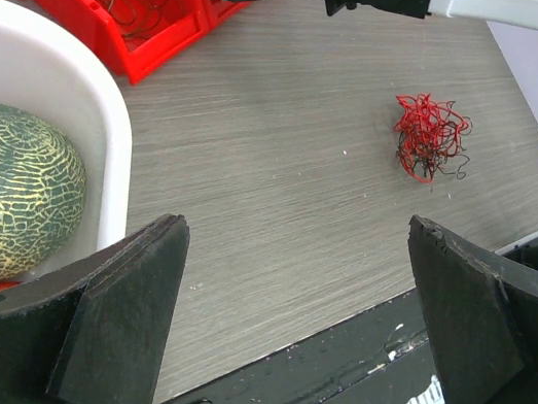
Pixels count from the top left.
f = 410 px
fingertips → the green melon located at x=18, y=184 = 18.9 centimeters
